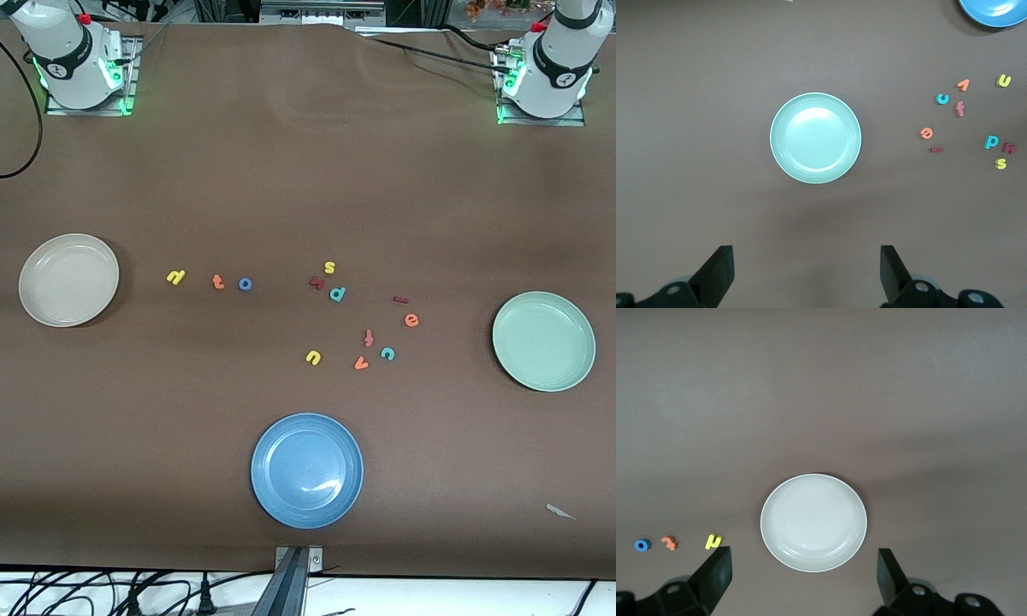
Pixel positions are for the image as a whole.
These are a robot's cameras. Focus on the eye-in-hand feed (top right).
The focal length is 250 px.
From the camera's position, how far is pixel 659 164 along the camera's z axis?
568 mm

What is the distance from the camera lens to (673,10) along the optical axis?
52.4 centimetres

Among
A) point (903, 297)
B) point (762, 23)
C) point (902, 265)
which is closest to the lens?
point (903, 297)

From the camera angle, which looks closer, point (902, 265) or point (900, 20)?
point (902, 265)

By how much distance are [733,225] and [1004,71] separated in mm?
710

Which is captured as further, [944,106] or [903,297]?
[944,106]

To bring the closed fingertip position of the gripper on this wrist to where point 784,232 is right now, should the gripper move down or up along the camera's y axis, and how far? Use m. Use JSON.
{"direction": "down", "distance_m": 0.117}

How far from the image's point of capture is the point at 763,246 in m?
0.597

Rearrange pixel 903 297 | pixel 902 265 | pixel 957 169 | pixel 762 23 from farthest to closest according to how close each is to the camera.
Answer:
pixel 957 169, pixel 762 23, pixel 902 265, pixel 903 297

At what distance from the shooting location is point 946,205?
58.8cm

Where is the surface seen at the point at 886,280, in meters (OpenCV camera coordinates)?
(0.034, 0.068, 0.135)

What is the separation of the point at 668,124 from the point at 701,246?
298 mm

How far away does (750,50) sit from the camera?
1.760 ft

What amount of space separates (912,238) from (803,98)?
0.417 m

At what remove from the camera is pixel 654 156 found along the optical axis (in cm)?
56.5

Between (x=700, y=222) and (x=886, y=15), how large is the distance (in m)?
0.631

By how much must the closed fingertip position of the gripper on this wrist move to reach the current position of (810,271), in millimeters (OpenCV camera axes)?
(-21, 218, 442)

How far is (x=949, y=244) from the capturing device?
60.1cm

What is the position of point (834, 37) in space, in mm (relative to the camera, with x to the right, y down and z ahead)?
(24, -258, 535)

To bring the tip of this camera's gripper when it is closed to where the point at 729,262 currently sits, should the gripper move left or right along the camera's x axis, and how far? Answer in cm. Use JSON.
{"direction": "left", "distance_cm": 4.5}

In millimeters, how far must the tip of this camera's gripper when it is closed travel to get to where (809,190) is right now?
416

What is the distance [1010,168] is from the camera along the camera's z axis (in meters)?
0.578

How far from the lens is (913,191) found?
0.583 metres

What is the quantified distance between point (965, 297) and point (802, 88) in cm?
50.7

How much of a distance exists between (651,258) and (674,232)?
3.57 inches

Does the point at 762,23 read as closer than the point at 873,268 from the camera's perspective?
Yes

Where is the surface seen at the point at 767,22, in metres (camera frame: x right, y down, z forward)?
(-0.119, -0.287, 0.529)
